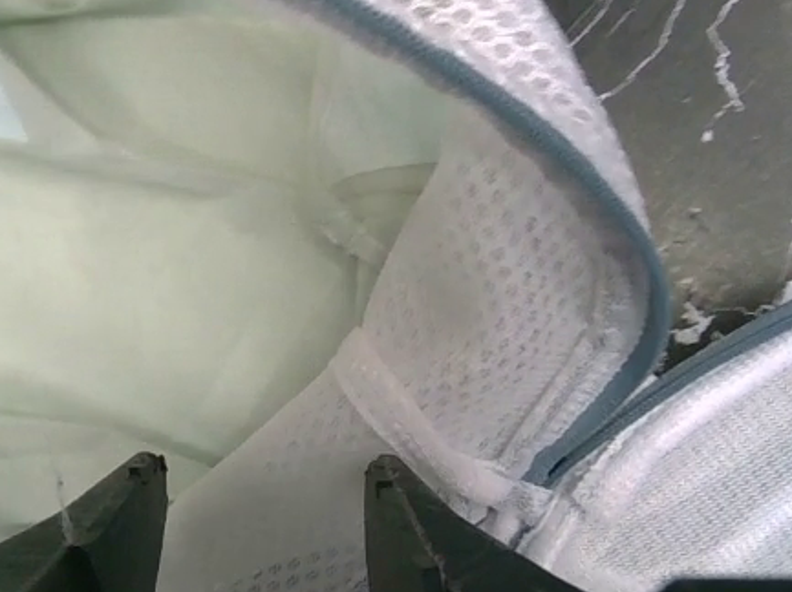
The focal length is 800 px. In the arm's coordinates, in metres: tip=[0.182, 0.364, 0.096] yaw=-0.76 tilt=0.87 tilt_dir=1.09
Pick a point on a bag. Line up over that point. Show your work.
Bag: at (330, 114)
Spot straight below the gripper: (276, 463)
Offset right in the picture ≈ 0.009 m
Offset up in the picture ≈ 0.069 m
Picture right, in the arm's axes = (cos(yaw), sin(yaw)) = (cos(-0.76), sin(-0.76)) = (0.725, -0.689)
Picture up, in the arm's axes = (-sin(yaw), cos(yaw)) = (0.689, 0.725)
Move = offset right × picture right + offset up × picture up = 0.009 × (0.725, -0.689) + 0.069 × (0.689, 0.725) = (0.054, 0.044) m
Goal = tip + move = (0.182, 0.364) + (0.054, 0.044) = (0.236, 0.408) m
Distance to move = √(0.054² + 0.044²) = 0.070 m
Lined up to begin with (within 0.02 m)? 0.070 ≥ 0.02, so no
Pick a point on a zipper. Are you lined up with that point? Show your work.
Zipper: at (346, 8)
Spot straight below the gripper: (276, 463)
Offset right in the picture ≈ 0.025 m
Offset up in the picture ≈ 0.069 m
Picture right, in the arm's axes = (cos(yaw), sin(yaw)) = (cos(-0.76), sin(-0.76)) = (0.725, -0.689)
Picture up, in the arm's axes = (-sin(yaw), cos(yaw)) = (0.689, 0.725)
Move = offset right × picture right + offset up × picture up = 0.025 × (0.725, -0.689) + 0.069 × (0.689, 0.725) = (0.066, 0.033) m
Goal = tip + move = (0.182, 0.364) + (0.066, 0.033) = (0.248, 0.397) m
Distance to move = √(0.066² + 0.033²) = 0.074 m
Lined up (within 0.02 m)? 0.074 ≥ 0.02, so no
